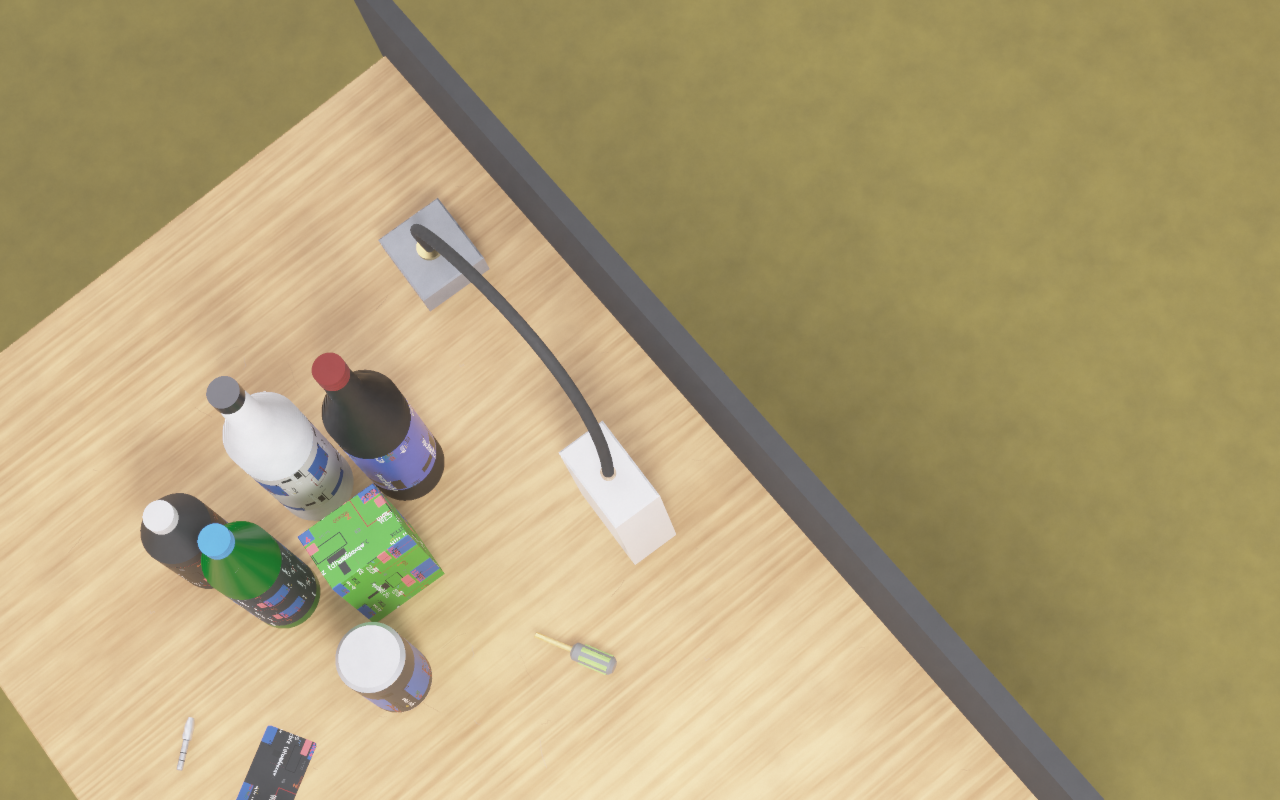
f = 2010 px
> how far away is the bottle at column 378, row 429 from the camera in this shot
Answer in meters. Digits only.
1.83
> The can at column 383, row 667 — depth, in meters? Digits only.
1.84
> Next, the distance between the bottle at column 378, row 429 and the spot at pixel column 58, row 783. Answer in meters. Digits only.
1.24
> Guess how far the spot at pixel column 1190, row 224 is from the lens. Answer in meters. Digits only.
2.85
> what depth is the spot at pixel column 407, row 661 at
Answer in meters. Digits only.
1.85
